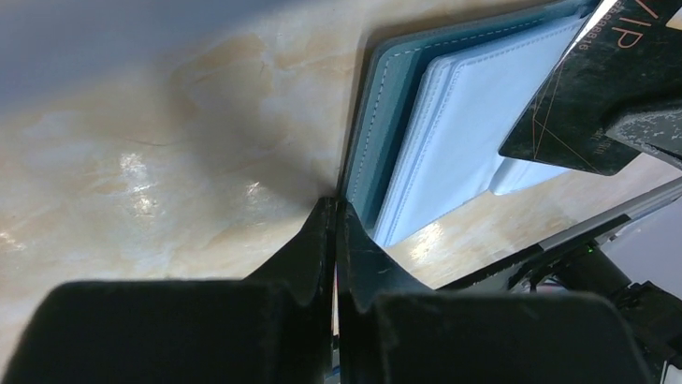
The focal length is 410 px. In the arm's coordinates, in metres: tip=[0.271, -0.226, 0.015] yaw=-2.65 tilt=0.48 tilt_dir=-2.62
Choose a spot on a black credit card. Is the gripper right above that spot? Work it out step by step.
Black credit card: at (643, 55)
Spot straight below the gripper: (328, 203)
Error right in the image ~ 0.106 m
Error up in the image ~ 0.047 m
Image right, in the arm's axes = (cos(yaw), sin(yaw)) = (cos(-2.65), sin(-2.65)) = (-0.882, -0.472)
Image up, in the arm's axes = (-sin(yaw), cos(yaw)) = (0.472, -0.882)
Move = error right * image right + error up * image up = 0.106 * (-0.882, -0.472) + 0.047 * (0.472, -0.882) = (-0.071, -0.091) m
New position = tip + move = (0.271, -0.226) + (-0.071, -0.091) = (0.200, -0.317) m
Length of the move = sqrt((-0.071)**2 + (-0.091)**2) = 0.115 m
Lined up (within 0.02 m)? 0.115 >= 0.02, so no
